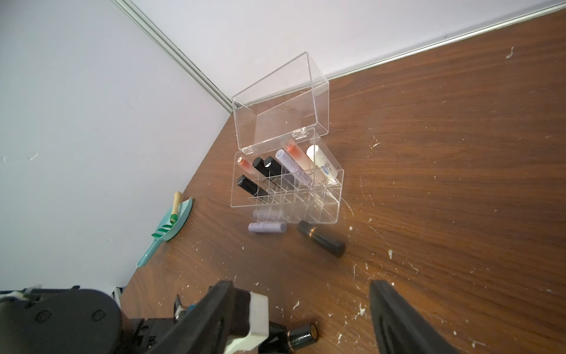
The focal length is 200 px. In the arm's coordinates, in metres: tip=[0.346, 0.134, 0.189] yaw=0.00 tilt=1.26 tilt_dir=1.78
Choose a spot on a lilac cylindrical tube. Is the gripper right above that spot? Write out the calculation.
Lilac cylindrical tube: at (278, 227)
Spot straight below the gripper: (386, 331)
Offset right in the image: about -0.134 m
Offset up in the image: about 0.141 m
Image right, in the arm's axes = (cos(yaw), sin(yaw)) = (cos(0.00), sin(0.00)) = (1.000, 0.000)
Image up, in the arm's axes = (-sin(yaw), cos(yaw)) = (0.000, 1.000)
Move = offset right * image right + offset up * image up = -0.134 * (1.000, 0.000) + 0.141 * (0.000, 1.000) = (-0.134, 0.141) m
Goal = tip + move = (0.346, 0.134) + (-0.134, 0.141) = (0.212, 0.275) m
Distance to move = sqrt((-0.134)^2 + 0.141^2) = 0.195 m
Lined up (within 0.02 m)? 0.195 >= 0.02, so no
